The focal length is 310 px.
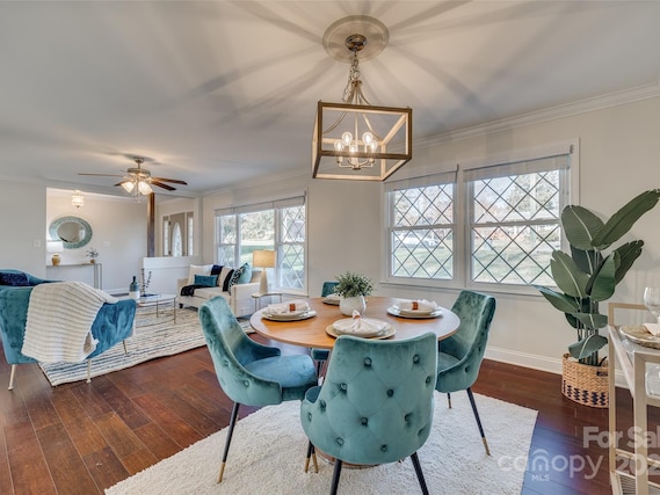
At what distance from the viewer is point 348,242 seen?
4260 mm

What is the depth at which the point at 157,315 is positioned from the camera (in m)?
5.06

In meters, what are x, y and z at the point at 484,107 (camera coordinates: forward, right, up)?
(2.76, 1.36, 1.24)

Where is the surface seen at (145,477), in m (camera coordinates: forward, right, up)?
(1.62, -0.95, -1.19)

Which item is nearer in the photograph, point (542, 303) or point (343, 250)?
point (542, 303)

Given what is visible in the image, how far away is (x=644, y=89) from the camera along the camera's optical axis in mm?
2396

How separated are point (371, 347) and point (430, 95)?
2.25 m

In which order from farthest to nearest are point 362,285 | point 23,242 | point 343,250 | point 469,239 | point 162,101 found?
point 23,242
point 343,250
point 469,239
point 162,101
point 362,285

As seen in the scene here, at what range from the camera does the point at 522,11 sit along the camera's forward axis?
1.64 metres

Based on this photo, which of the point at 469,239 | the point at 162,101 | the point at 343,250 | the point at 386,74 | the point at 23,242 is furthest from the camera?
the point at 23,242

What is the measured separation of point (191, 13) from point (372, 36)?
984 mm

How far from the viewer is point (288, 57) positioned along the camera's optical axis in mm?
2046

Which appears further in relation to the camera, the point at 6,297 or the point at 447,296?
the point at 447,296

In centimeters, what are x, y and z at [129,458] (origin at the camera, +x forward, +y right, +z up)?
(178, -113, -119)

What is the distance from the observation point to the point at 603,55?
202cm

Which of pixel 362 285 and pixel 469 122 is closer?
pixel 362 285

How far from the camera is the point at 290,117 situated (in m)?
3.01

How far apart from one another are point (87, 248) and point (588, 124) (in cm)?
922

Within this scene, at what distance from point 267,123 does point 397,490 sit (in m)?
3.07

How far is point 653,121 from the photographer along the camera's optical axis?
2413 mm

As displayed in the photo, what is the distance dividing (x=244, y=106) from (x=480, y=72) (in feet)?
6.22

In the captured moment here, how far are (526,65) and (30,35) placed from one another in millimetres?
3087

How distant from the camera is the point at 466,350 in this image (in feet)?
6.64
